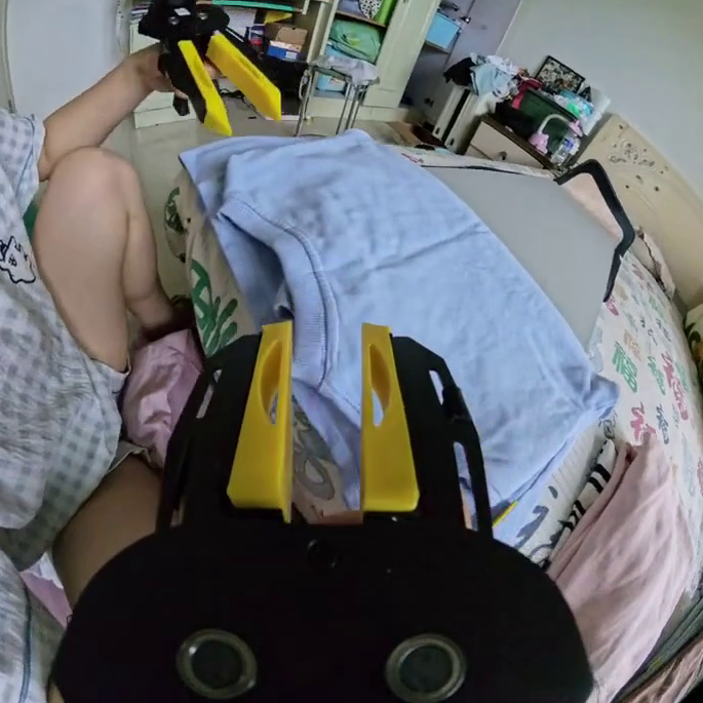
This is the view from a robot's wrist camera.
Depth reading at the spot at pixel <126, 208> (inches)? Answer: 11.5in
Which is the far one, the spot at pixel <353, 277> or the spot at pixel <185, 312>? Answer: the spot at pixel <185, 312>
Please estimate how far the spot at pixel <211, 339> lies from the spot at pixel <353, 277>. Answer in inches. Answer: 8.3in
